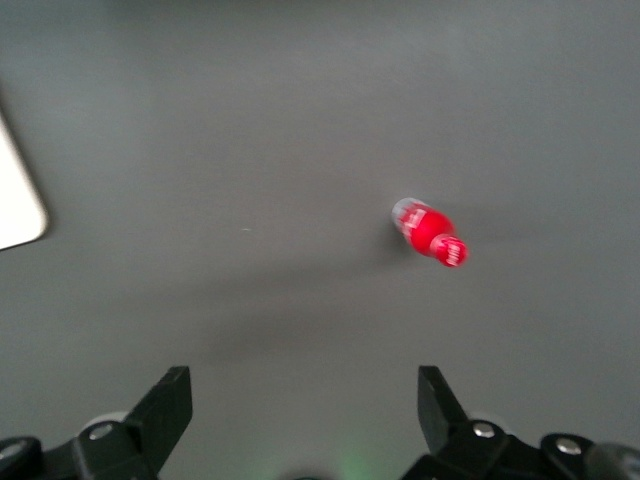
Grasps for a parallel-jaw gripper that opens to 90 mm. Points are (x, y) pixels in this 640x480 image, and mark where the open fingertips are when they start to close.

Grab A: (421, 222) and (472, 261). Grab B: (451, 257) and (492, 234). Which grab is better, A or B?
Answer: A

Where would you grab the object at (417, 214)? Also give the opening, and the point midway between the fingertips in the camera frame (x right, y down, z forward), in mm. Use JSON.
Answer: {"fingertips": [[424, 259], [464, 235]], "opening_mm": 46, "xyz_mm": [120, 7, 388]}

